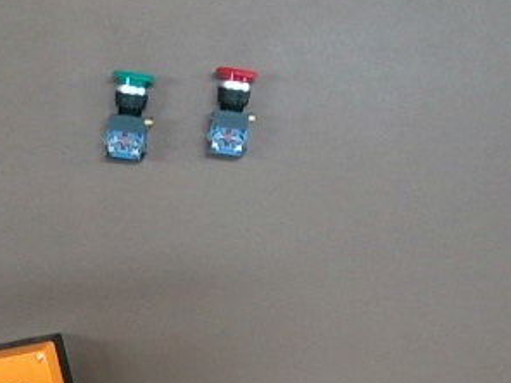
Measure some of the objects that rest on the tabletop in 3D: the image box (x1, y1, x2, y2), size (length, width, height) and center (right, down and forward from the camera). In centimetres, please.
small toy figure: [105, 69, 154, 162]; [7.9, 3.8, 2.9]; [-11.3, -6.8, 61.6] cm
small toy figure: [207, 67, 257, 159]; [7.9, 3.7, 2.7]; [-2.1, -7.1, 62.0] cm

